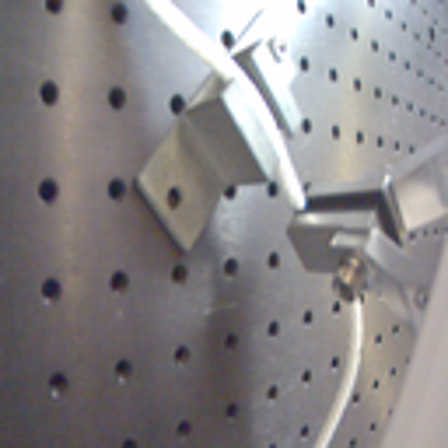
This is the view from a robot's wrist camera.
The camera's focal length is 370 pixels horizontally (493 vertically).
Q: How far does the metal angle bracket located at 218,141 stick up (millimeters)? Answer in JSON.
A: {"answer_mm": 28}
